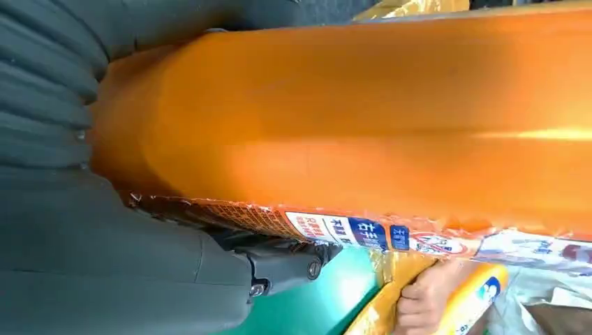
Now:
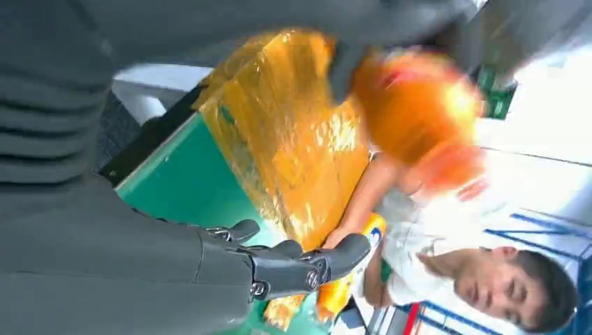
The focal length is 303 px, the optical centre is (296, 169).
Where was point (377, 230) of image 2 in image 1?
[495, 281]
